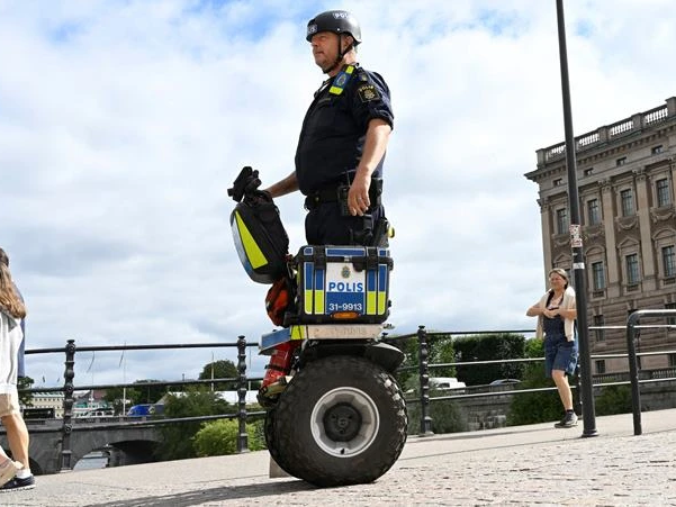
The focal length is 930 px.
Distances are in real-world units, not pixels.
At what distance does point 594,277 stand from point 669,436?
5607 cm

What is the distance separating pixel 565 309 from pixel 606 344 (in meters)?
45.7

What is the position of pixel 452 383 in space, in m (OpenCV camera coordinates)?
(7.14, 8.13, 58.23)

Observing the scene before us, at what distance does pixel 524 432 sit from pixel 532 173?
57.0 m

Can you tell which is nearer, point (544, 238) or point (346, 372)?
point (346, 372)

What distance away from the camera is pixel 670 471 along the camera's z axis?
4182 mm

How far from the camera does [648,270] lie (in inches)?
2207

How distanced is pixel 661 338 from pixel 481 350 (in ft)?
83.5

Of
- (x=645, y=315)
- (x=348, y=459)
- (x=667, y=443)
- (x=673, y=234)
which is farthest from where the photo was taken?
(x=673, y=234)

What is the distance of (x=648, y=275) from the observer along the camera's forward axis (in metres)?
56.1

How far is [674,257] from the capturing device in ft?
180

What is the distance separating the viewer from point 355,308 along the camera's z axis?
14.3 feet

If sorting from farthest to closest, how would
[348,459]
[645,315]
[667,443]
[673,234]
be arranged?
[673,234], [645,315], [667,443], [348,459]

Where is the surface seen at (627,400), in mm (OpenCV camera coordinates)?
(8573, 4373, 27899)

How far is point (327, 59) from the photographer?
15.1ft

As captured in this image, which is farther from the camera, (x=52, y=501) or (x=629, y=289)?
(x=629, y=289)

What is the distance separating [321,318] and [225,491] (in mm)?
1082

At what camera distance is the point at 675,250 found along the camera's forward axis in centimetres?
5466

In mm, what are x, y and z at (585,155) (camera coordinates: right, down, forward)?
(15965, -6319, 60606)

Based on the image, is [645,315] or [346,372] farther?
[645,315]

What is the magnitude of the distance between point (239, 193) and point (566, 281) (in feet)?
19.9

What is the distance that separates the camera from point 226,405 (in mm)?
55378

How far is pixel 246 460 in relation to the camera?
7.86 metres
